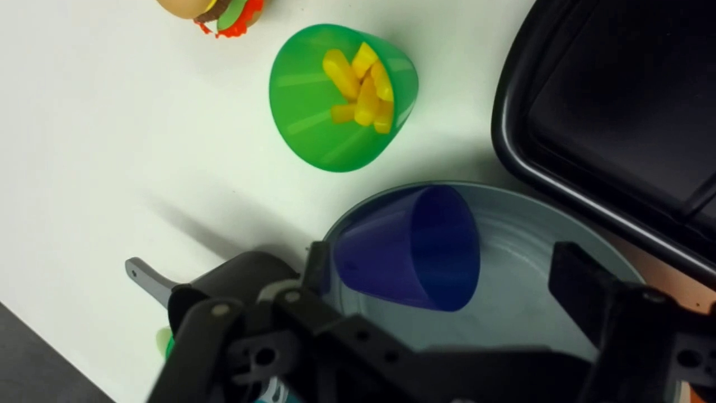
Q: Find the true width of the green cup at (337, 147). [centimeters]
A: Just about 7.9 centimeters.
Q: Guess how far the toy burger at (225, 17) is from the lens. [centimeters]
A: About 27.2 centimeters.
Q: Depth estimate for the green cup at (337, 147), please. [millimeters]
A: About 256 millimeters from the camera.
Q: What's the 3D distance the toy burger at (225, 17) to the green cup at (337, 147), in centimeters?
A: Looks like 11.7 centimeters.
